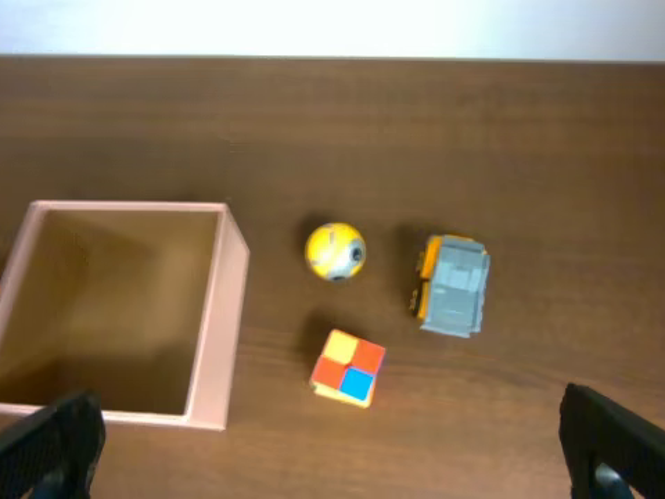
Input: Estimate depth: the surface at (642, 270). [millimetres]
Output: Maybe 467 mm.
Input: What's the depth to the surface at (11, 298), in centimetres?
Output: About 38.2 cm from the camera.
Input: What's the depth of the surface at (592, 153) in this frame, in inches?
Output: 20.9 in or so.
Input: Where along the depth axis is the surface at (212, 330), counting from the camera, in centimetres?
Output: 37.4 cm.
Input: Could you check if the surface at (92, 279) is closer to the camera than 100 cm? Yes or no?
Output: Yes.
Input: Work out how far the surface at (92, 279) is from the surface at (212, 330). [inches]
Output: About 8.0 in.
